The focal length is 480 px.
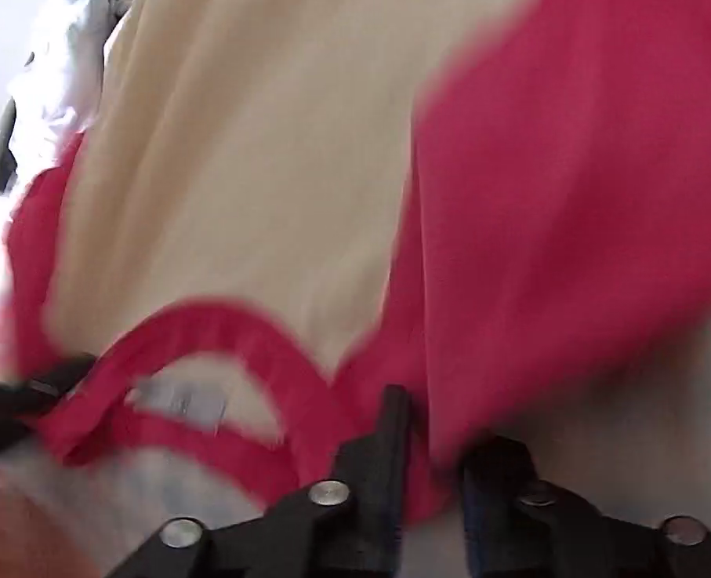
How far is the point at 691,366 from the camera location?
0.093m

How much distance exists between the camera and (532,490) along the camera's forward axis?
0.076 meters

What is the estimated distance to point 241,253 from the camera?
0.631 feet

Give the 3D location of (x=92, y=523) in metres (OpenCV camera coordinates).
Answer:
(-0.142, 0.121, 0.204)

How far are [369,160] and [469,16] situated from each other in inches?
2.83

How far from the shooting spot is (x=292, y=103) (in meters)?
0.202

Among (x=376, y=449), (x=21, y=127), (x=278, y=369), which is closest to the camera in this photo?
(x=376, y=449)

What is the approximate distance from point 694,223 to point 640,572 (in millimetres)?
72

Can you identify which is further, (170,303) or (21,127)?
(21,127)

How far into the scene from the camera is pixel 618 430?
0.101m

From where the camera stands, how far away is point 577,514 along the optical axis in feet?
0.220

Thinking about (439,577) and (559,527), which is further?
(439,577)

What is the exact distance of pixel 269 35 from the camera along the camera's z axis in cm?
22.8

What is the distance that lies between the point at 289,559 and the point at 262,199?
0.504 ft

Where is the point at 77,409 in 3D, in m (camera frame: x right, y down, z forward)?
(-0.144, 0.061, 0.213)

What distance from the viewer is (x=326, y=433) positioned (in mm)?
139

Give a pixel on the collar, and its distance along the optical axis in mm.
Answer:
(208, 347), 184 mm

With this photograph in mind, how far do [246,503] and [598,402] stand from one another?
0.118 metres
